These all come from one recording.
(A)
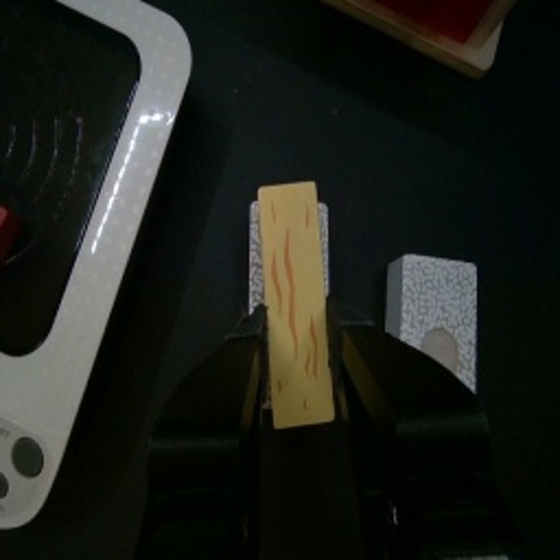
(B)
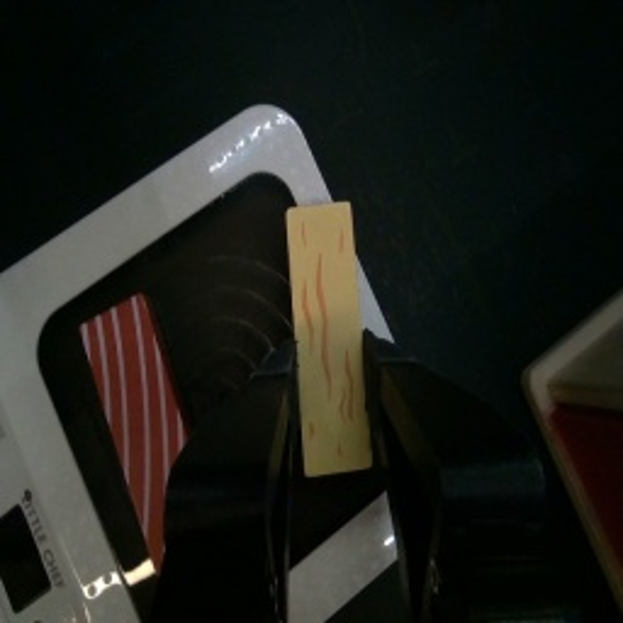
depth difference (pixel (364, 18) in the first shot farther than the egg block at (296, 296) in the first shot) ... 4.9cm
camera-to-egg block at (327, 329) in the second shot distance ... 13.7cm
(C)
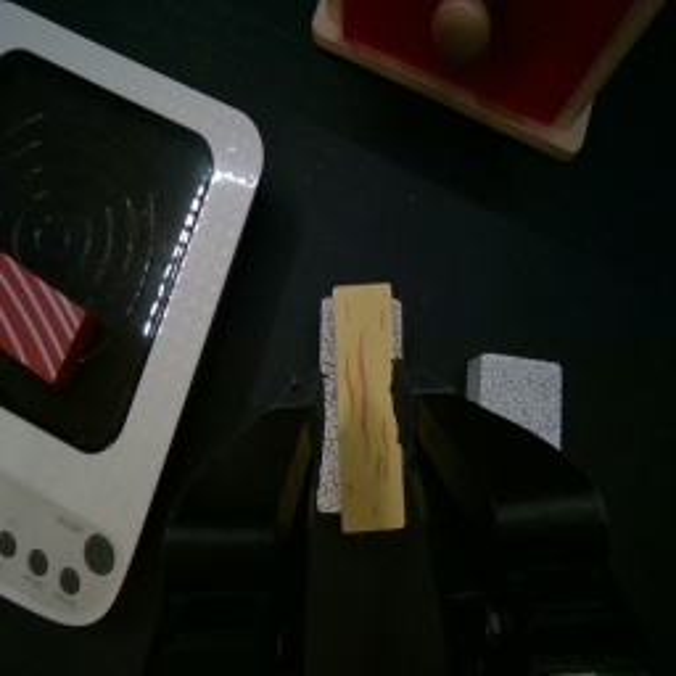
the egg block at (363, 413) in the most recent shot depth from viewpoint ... 16.5cm
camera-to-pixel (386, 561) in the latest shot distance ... 18.3cm
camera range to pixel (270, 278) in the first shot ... 13.6cm
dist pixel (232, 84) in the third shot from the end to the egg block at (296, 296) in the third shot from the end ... 10.0cm
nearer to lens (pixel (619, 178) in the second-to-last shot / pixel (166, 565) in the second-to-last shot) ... pixel (166, 565) in the second-to-last shot
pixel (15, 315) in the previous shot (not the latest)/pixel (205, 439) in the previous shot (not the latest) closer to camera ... pixel (205, 439) in the previous shot (not the latest)
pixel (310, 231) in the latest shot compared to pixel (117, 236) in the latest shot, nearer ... pixel (117, 236) in the latest shot
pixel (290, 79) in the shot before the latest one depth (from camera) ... 20.3cm
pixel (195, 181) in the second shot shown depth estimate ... 17.2cm
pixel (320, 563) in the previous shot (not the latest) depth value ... 15.5cm
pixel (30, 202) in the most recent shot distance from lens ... 18.3cm
